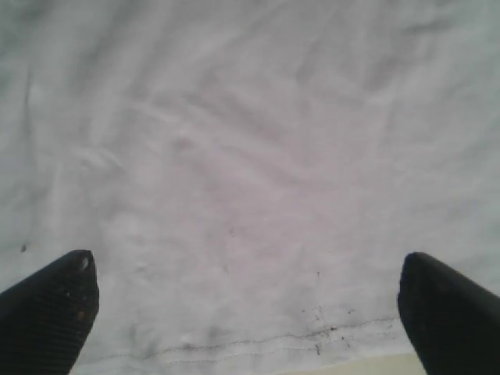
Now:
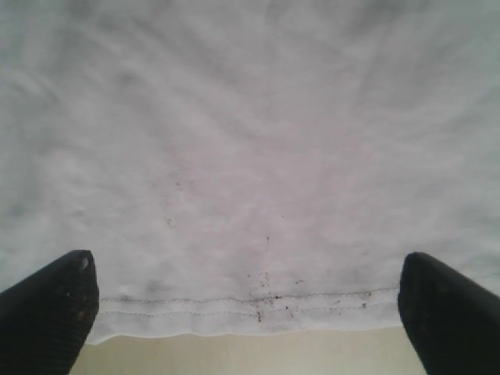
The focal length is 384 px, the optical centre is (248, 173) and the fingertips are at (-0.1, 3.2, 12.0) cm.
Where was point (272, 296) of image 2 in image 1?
[328, 328]
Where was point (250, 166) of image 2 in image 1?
[294, 208]
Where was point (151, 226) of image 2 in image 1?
[208, 274]
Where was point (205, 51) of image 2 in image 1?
[247, 113]
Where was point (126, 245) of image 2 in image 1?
[187, 295]
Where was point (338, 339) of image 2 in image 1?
[394, 363]
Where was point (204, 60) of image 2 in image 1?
[246, 121]
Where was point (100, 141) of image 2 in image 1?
[158, 201]
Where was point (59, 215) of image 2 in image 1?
[123, 273]
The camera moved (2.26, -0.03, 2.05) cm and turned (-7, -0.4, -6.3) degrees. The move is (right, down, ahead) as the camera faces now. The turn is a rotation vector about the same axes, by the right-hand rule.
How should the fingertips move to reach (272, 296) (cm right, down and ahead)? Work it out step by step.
In image 1: (328, 328)
Lens distortion: small
With the camera's turn undone = (328, 328) rotated by (7, 0.4, 6.3) degrees = (313, 284)
Parallax in x = 313 - 272 = 41 px
Pixels from centre = 313 - 248 = 65 px
Depth = (focal length * move right - pixels from centre * move ahead) / parallax = (384 * 2.26 - 65 * 2.05) / 41 = (867.84 - 133.25) / 41 = 734.59 / 41 = 17.9 cm
Right of the camera = (x - centre x) * depth / focal length = (272 - 248) * 17.9 / 384 = 1.1 cm
Down from the camera = (y - centre y) * depth / focal length = (296 - 173) * 17.9 / 384 = 5.7 cm
Offset = (right, down, depth) - fingertips = (1.1, 5.7, 17.9) - (-0.1, 3.2, 12.0) = (1.2, 2.5, 5.9) cm
Would the fingertips close on that exact spot? no
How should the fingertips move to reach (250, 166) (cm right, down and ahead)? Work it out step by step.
In image 1: (294, 208)
Lens distortion: small
With the camera's turn undone = (294, 208) rotated by (7, 0.4, 6.3) degrees = (295, 166)
Parallax in x = 295 - 250 = 45 px
Pixels from centre = 295 - 248 = 47 px
Depth = (focal length * move right - pixels from centre * move ahead) / parallax = (384 * 2.26 - 47 * 2.05) / 45 = (867.84 - 96.35) / 45 = 771.49 / 45 = 17.1 cm
Right of the camera = (x - centre x) * depth / focal length = (250 - 248) * 17.1 / 384 = 0.1 cm
Down from the camera = (y - centre y) * depth / focal length = (166 - 173) * 17.1 / 384 = -0.3 cm
Offset = (right, down, depth) - fingertips = (0.1, -0.3, 17.1) - (-0.1, 3.2, 12.0) = (0.2, -3.5, 5.1) cm
Would the fingertips close on that exact spot? no
